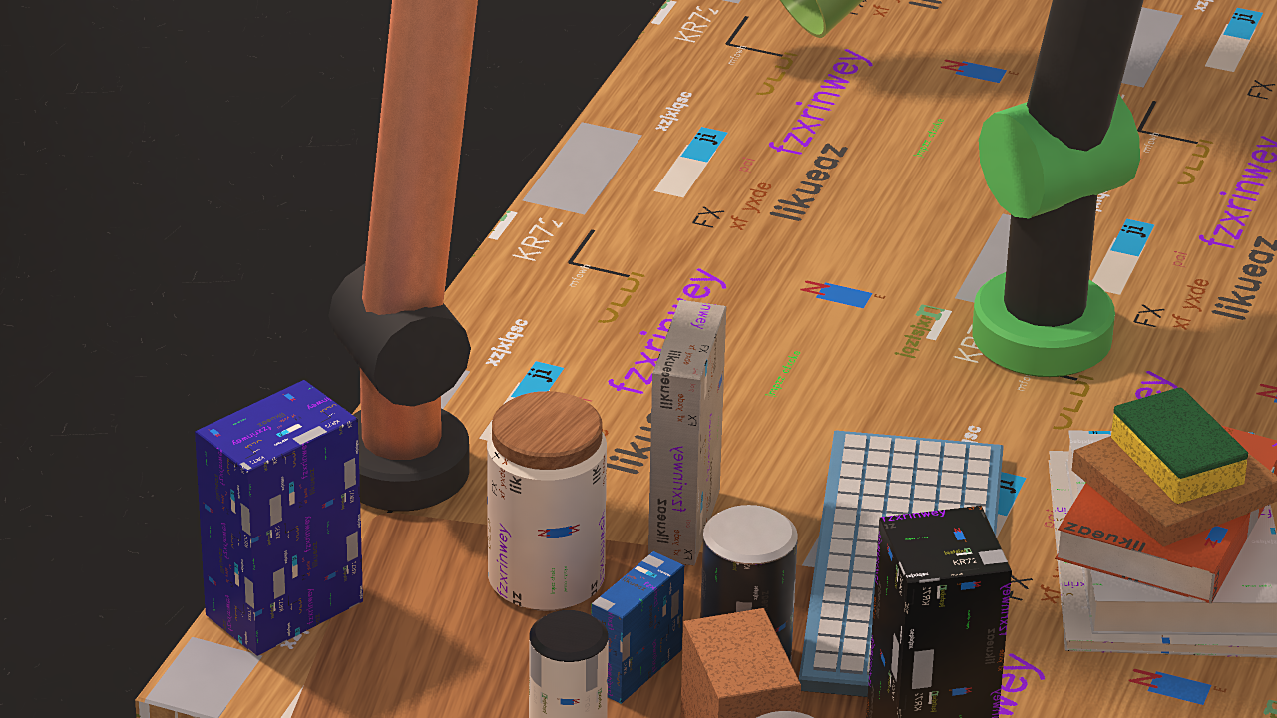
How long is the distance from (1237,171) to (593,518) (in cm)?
81.7

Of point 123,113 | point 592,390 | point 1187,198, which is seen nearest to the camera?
point 592,390

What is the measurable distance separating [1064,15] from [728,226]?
0.451 metres

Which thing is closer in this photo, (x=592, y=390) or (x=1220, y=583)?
(x=1220, y=583)

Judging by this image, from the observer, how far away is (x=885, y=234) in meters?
3.315

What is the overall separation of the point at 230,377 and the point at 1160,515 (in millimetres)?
2038

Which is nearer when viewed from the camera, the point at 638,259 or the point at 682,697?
the point at 682,697

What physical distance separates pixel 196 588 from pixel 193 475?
0.685 feet

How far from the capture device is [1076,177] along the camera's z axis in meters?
3.053

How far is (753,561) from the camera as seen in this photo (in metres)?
2.757

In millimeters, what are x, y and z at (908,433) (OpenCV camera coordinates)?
(209, 58, 3087)

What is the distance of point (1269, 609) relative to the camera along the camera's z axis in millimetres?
2865

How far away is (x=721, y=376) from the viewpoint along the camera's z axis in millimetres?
2946

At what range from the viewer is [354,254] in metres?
4.925

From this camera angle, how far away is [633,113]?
3.465m

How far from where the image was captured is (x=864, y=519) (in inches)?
116.79

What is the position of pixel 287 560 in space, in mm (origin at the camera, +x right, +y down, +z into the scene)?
(-249, 143, 2825)
